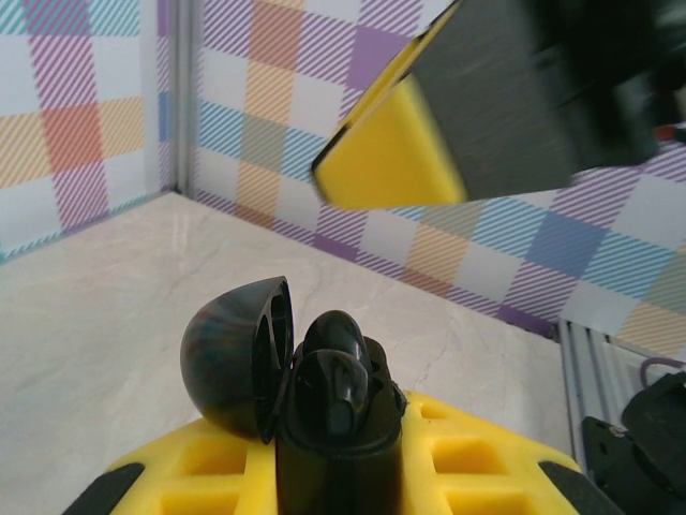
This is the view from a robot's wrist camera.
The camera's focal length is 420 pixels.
Q1. Where along the depth axis is the spot at column 631, row 278, counting from the camera?
1) 62.0cm
2) 36.5cm
A1. 1

Q2. distance from camera to the black charging case @ column 333, row 472?
1) 11.3cm
2) 3.8cm
3) 2.2cm
4) 6.5cm
A2. 4

Q3. What is the distance between the camera and the spot at column 128, row 430?
1) 74.5cm
2) 37.6cm
3) 147.5cm
4) 292.0cm
A3. 2

Q4. Camera-to-spot at column 147, row 283 range?
1) 30.0cm
2) 101.2cm
3) 55.1cm
A4. 3

Q5. Give me the range from the camera to the spot at column 31, row 342.
1) 43.4cm
2) 89.6cm
3) 21.0cm
4) 185.1cm
A5. 1

Q6. Which has the lower depth value, the spot at column 598, row 340 or the spot at column 382, row 452?
1) the spot at column 382, row 452
2) the spot at column 598, row 340
A6. 1

Q7. Compute the depth of the spot at column 524, row 64 in camera coordinates.
1) 23.6cm
2) 15.7cm
3) 10.5cm
A7. 3

